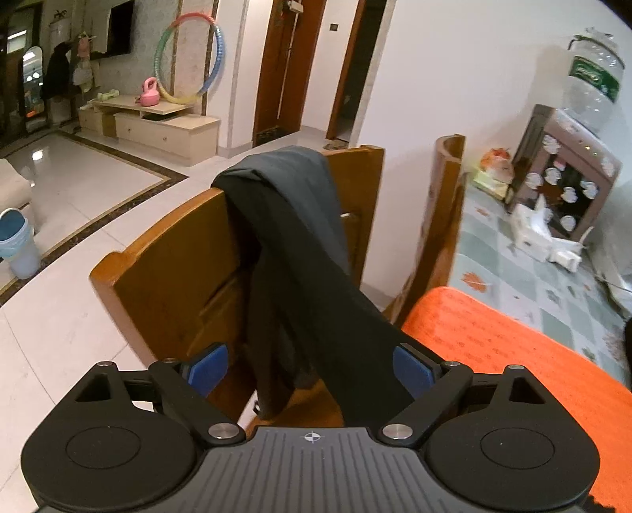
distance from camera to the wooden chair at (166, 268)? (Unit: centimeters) 20.3 cm
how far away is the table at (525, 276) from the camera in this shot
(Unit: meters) 0.485 m
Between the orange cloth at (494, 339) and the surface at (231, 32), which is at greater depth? the surface at (231, 32)
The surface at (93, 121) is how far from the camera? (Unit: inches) 97.8 in
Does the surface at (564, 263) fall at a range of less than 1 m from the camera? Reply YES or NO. YES
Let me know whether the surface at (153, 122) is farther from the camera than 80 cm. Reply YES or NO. YES
